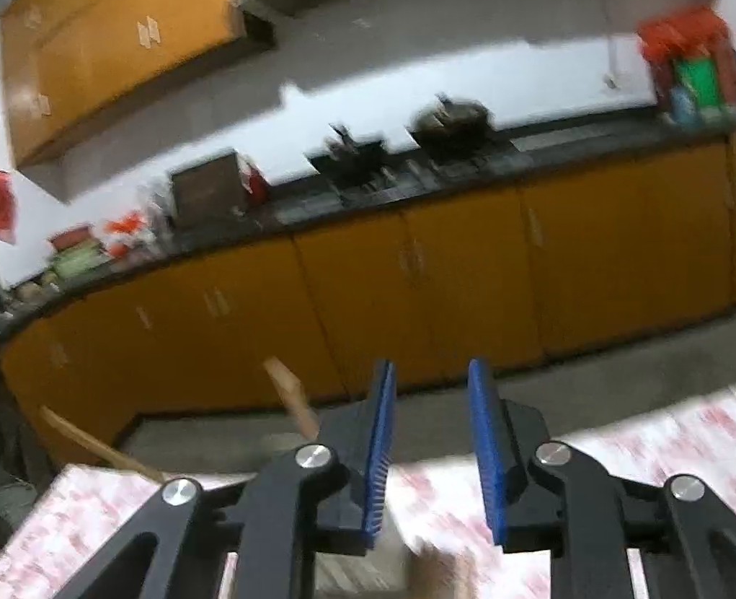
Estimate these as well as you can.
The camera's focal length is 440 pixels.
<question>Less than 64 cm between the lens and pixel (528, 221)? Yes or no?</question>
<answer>no</answer>
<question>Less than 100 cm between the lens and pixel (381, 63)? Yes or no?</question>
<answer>no</answer>
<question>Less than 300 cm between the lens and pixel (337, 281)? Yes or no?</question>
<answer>yes</answer>
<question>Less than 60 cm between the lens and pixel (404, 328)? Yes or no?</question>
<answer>no</answer>
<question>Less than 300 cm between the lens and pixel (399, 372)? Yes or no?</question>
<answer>yes</answer>
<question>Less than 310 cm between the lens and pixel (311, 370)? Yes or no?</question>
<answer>yes</answer>
